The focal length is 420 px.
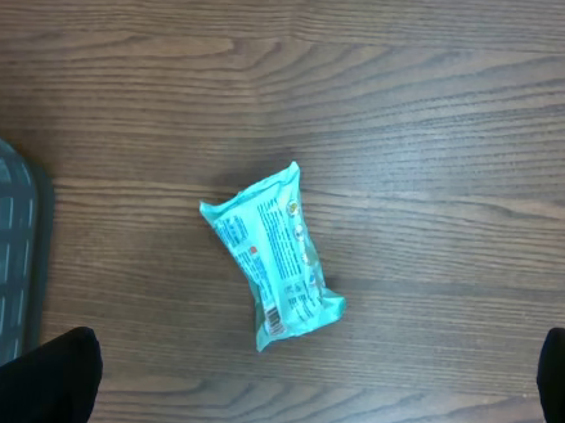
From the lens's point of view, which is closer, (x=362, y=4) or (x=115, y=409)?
(x=362, y=4)

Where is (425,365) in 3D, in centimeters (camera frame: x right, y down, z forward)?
(11.8, 12.7, 33.8)

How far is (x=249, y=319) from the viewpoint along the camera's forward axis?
350mm

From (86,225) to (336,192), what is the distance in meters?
0.210

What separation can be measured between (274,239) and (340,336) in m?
0.101

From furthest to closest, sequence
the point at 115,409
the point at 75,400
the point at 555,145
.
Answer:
1. the point at 115,409
2. the point at 555,145
3. the point at 75,400

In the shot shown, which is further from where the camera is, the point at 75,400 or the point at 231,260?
the point at 231,260

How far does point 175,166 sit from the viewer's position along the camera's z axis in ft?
1.158

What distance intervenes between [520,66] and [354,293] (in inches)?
9.13

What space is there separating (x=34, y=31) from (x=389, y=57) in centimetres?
29.8

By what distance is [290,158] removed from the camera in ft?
1.130

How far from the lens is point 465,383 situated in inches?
13.20

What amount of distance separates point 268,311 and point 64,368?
237mm

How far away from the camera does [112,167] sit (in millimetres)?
358

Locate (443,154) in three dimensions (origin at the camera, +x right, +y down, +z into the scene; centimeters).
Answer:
(13.2, -4.6, 33.3)

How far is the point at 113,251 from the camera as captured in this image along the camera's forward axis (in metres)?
0.359

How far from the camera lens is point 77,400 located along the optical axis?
0.300ft

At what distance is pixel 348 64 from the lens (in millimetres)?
339

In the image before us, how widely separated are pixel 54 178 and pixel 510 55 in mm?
392

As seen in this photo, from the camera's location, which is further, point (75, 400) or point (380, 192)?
point (380, 192)

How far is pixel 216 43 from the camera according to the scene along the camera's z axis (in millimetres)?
348

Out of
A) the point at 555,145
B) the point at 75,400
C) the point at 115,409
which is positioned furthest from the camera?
the point at 115,409

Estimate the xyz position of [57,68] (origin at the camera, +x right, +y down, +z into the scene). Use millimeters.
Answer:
(-188, -120, 360)
